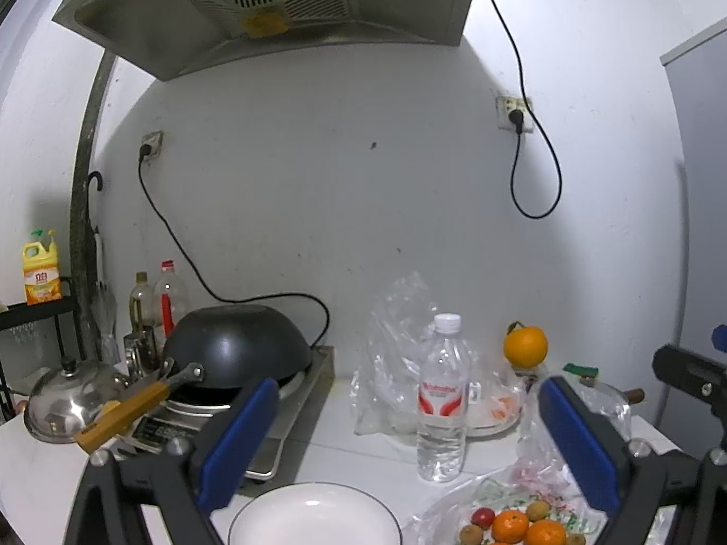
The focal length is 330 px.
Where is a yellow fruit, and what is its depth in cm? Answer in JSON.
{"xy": [527, 347], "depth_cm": 61.4}
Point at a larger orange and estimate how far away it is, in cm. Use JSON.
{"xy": [547, 535], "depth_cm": 22.7}
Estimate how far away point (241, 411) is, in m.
0.09
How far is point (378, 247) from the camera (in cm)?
70.5
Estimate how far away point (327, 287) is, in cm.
71.5
